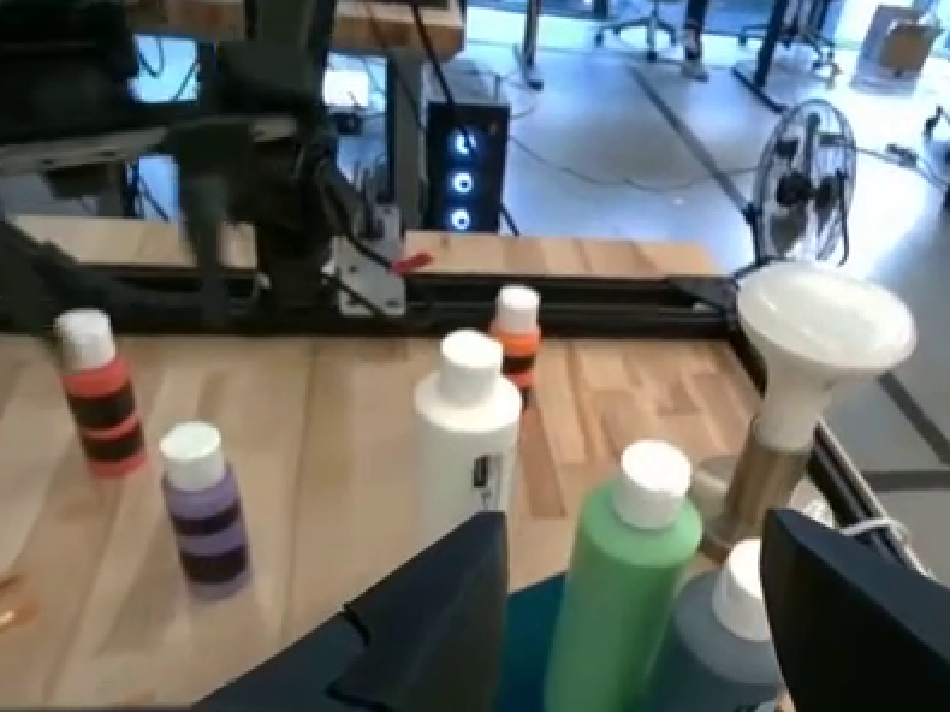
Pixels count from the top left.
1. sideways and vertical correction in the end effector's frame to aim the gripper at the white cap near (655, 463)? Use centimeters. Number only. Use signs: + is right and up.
1.8, -6.6
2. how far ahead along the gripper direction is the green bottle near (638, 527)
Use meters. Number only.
0.173
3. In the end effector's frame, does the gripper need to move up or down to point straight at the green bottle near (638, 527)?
down
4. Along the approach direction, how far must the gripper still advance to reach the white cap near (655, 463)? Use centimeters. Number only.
17.7
